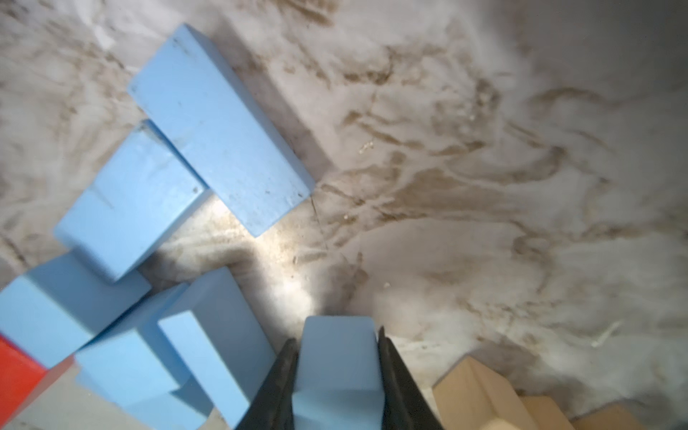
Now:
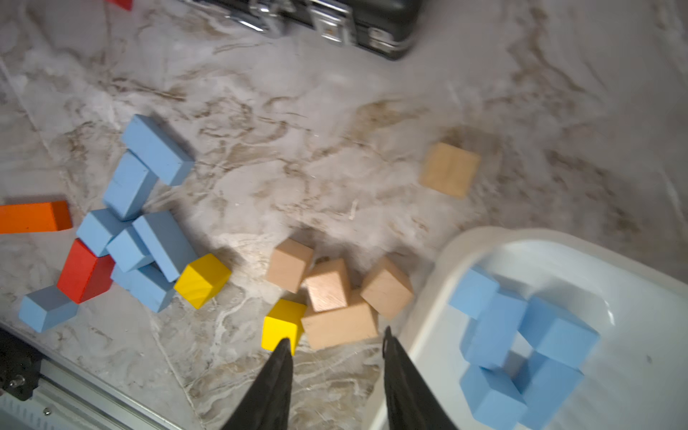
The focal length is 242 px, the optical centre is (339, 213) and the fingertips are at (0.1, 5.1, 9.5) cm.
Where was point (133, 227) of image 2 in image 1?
[158, 328]
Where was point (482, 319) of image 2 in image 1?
out of view
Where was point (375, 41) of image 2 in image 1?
out of view
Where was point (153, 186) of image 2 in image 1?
[195, 211]
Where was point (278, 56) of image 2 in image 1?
out of view
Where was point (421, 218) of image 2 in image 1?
out of view
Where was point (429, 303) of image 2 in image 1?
out of view
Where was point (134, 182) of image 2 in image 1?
[161, 209]
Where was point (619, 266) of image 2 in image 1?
out of view
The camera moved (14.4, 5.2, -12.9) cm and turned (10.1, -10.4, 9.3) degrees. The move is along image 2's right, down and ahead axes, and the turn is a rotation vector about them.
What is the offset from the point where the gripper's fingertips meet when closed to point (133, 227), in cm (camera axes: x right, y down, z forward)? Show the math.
Same point in image 1: (158, 328)
Lens distortion: small
Without the rotation = (158, 328) rotated by (-10.1, 10.4, -9.3) degrees = (227, 395)
Disparity in y = 395 - 227 = 168 px
Pixels from centre = 395 - 213 = 182 px
Depth = (focal length * move down - pixels from centre * move ahead) / disparity = (242 * 5.2 - 182 * (-12.9)) / 168 = (1258.4 - (-2347.8)) / 168 = 3606.2 / 168 = 21.5 cm
Right of the camera = (x - centre x) * depth / focal length = (133 - 339) * 21.5 / 242 = -18.3 cm
Down from the camera = (y - centre y) * depth / focal length = (227 - 213) * 21.5 / 242 = 1.2 cm
Offset = (right, down, depth) - fingertips = (-18.3, 1.2, 21.5) - (0.1, 5.1, 9.5) = (-18.4, -3.9, 12.0) cm
Between the fingers? no
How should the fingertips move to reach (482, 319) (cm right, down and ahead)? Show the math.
Same point in image 1: out of view, so can't triangulate
Depth by eye: about 18.8 cm
Right of the camera: about 11.2 cm
Down from the camera: about 7.7 cm
Offset = (right, down, depth) - fingertips = (11.2, 7.7, 18.8) - (0.1, 5.1, 9.5) = (11.1, 2.6, 9.3) cm
Between the fingers? no
